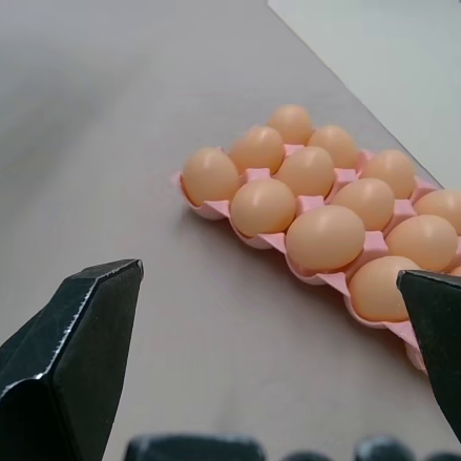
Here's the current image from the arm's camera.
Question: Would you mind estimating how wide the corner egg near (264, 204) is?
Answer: Close to 45 mm.

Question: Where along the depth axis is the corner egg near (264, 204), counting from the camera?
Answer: Close to 262 mm.

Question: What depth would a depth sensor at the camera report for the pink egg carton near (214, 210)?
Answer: Looks like 279 mm.

